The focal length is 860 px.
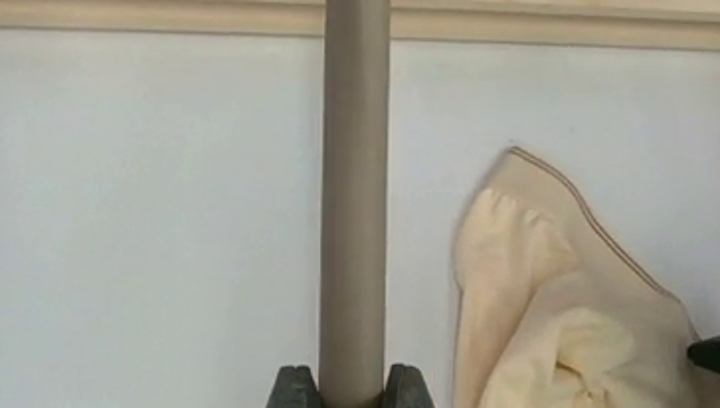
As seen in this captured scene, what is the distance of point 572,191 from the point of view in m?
0.512

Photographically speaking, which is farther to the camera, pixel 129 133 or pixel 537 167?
pixel 537 167

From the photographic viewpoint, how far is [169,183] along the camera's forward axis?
45.5 cm

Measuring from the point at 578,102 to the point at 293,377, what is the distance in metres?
0.444

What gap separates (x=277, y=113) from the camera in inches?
19.16

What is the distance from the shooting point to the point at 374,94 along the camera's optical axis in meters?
0.128

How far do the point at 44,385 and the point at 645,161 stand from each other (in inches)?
14.67

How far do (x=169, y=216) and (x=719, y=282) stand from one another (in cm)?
32.8

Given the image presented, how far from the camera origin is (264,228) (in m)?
0.458

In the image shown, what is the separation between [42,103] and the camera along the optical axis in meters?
0.456

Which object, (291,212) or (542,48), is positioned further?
(542,48)

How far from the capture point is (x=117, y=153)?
0.455m

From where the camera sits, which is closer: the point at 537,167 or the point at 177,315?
the point at 177,315

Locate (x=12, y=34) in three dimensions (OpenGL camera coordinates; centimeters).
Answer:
(-18.6, 9.0, -46.7)

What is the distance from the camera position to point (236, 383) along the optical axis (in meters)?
0.423

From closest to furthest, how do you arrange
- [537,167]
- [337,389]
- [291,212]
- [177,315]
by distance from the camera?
[337,389] → [177,315] → [291,212] → [537,167]

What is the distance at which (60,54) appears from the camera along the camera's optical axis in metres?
0.469

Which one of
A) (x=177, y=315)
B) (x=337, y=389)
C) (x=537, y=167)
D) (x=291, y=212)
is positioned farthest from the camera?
(x=537, y=167)

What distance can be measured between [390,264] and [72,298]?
166 millimetres

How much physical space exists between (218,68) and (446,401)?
0.223 m

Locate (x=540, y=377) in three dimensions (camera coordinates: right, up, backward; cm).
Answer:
(9.4, -9.0, -43.9)

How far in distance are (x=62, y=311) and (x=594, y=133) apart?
0.328 m

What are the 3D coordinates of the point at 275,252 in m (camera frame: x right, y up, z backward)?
(-0.045, -0.026, -0.455)
